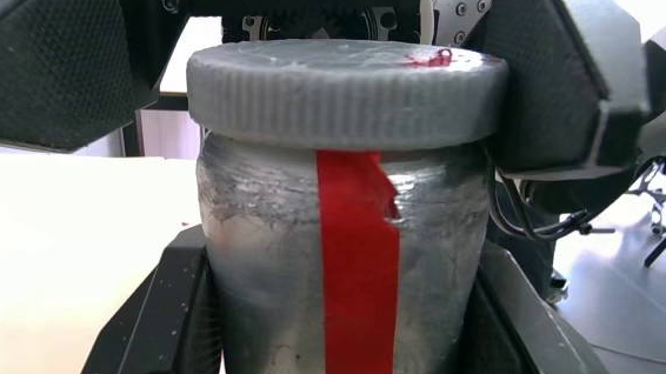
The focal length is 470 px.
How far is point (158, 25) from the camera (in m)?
0.113
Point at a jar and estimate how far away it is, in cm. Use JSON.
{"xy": [343, 311], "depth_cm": 6.3}
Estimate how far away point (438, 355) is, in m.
0.069
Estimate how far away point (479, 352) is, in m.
0.069
